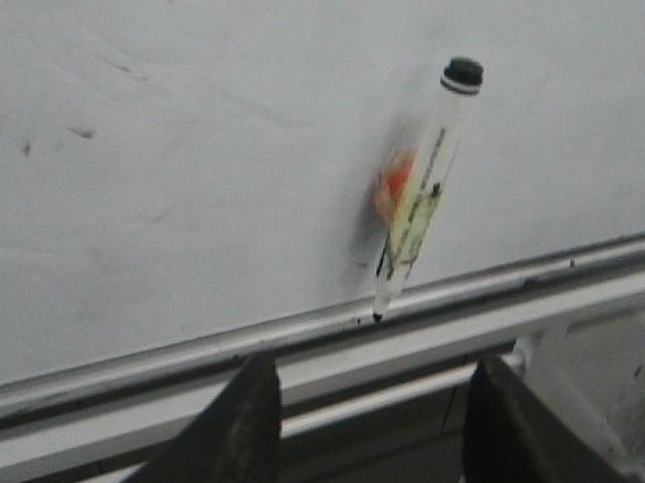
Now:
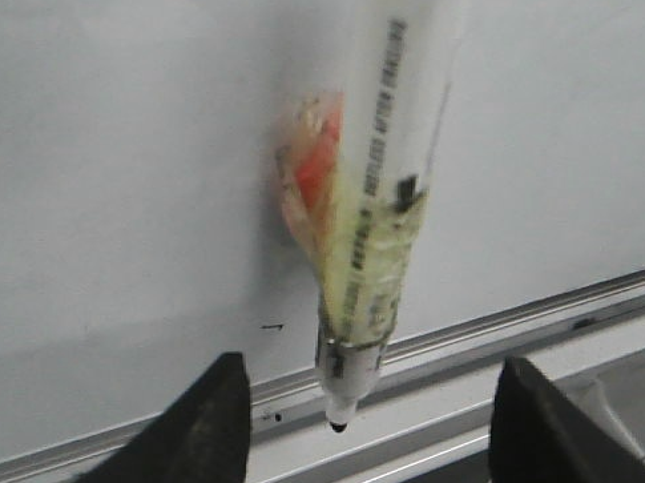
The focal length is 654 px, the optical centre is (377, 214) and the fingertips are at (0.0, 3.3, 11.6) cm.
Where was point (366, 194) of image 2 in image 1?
[421, 188]
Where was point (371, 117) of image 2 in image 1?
[428, 159]
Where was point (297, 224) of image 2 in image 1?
[384, 204]
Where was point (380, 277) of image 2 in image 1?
[418, 226]
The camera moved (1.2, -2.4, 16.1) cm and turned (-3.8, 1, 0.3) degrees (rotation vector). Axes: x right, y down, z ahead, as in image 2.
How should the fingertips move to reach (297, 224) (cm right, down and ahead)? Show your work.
Match in image 1: (384, 204)
Lens distortion: small
Corrected for the turn = (384, 204) rotated by (3.8, -1, -0.3) degrees = (372, 161)
Shift in x = 372 − 297 = 75 px
Pixels from centre = 372 − 377 = -5 px
Depth = (focal length × move right − pixels from centre × move ahead) ÷ shift = (654 × 1.2 − (-5) × 16.1) ÷ 75 = (784.8 − (-80.5)) ÷ 75 = 865.3 ÷ 75 = 11.5 cm
Right of the camera = (x − centre x) × depth ÷ focal length = (297 − 377) × 11.5 ÷ 654 = -1.4 cm
Down from the camera = (y − centre y) × depth ÷ focal length = (224 − 214) × 11.5 ÷ 654 = 0.2 cm
From the fingertips = (right, down, depth) − fingertips = (-1.4, 0.2, 11.5) − (0.0, 3.3, 11.6) = (-1.4, -3.1, -0.1) cm
If I closed now, would that point be between the fingertips? no
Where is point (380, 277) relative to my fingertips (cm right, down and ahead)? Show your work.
Match in image 1: (418, 226)
Lens distortion: small
Corrected for the turn = (418, 226) rotated by (3.8, -1, -0.3) degrees = (407, 182)
Shift in y = 182 − 277 = -95 px
Pixels from centre = 182 − 214 = -32 px
Depth = (focal length × move down − pixels from centre × move ahead) ÷ shift = (654 × (-2.4) − (-32) × 16.1) ÷ (-95) = (-1569.6 − (-515.2)) ÷ (-95) = -1054.4 ÷ (-95) = 11.1 cm
Right of the camera = (x − centre x) × depth ÷ focal length = (380 − 377) × 11.1 ÷ 654 = 0.1 cm
Down from the camera = (y − centre y) × depth ÷ focal length = (277 − 214) × 11.1 ÷ 654 = 1.1 cm
From the fingertips = (right, down, depth) − fingertips = (0.1, 1.1, 11.1) − (0.0, 3.3, 11.6) = (0.1, -2.2, -0.5) cm
If I closed now, would that point be between the fingertips? no
